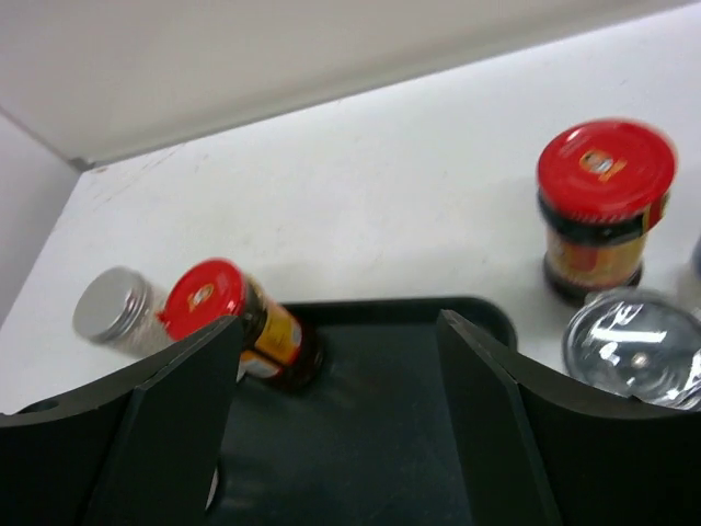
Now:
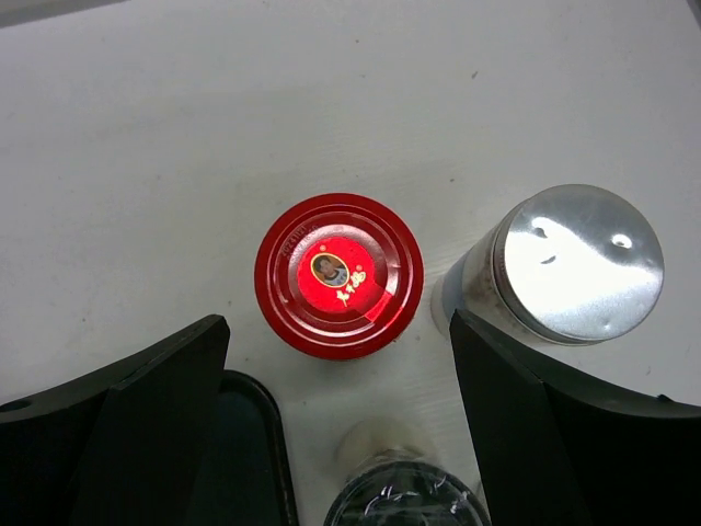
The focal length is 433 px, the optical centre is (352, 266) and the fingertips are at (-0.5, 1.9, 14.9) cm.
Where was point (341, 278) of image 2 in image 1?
[604, 165]
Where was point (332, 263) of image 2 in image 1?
[598, 158]
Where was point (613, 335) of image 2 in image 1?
out of view
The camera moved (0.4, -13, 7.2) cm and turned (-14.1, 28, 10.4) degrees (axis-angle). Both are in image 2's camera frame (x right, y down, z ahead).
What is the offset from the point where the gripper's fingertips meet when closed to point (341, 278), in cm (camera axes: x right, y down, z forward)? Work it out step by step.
Same point in image 1: (604, 165)
Lens distortion: small
Corrected for the turn = (604, 165) rotated by (14.1, -28, -10.4) degrees = (350, 40)
Parallax in y = 40 - 278 = -238 px
Pixels from centre = 40 - 266 = -226 px
Depth = (focal length × move down - pixels from centre × move ahead) / parallax = (433 × (-13) - (-226) × 7.2) / (-238) = (-5629 - (-1627.2)) / (-238) = -4001.8 / (-238) = 16.8 cm
Right of the camera = (x - centre x) × depth / focal length = (341 - 352) × 16.8 / 433 = -0.4 cm
Down from the camera = (y - centre y) × depth / focal length = (278 - 266) × 16.8 / 433 = 0.5 cm
Offset = (right, down, depth) - fingertips = (-0.4, 0.5, 16.8) - (-0.5, 1.9, 14.9) = (0.1, -1.4, 1.9) cm
Between the fingers? no
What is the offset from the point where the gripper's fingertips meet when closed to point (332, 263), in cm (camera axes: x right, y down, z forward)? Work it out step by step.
Same point in image 1: (598, 158)
Lens distortion: small
Corrected for the turn = (598, 158) rotated by (14.1, -28, -10.4) degrees = (344, 33)
Parallax in y = 33 - 263 = -230 px
Pixels from centre = 33 - 266 = -233 px
Depth = (focal length × move down - pixels from centre × move ahead) / parallax = (433 × (-13) - (-233) × 7.2) / (-230) = (-5629 - (-1677.6)) / (-230) = -3951.4 / (-230) = 17.2 cm
Right of the camera = (x - centre x) × depth / focal length = (332 - 352) × 17.2 / 433 = -0.8 cm
Down from the camera = (y - centre y) × depth / focal length = (263 - 266) × 17.2 / 433 = -0.1 cm
Offset = (right, down, depth) - fingertips = (-0.8, -0.1, 17.2) - (-0.5, 1.9, 14.9) = (-0.3, -2.0, 2.3) cm
Between the fingers? no
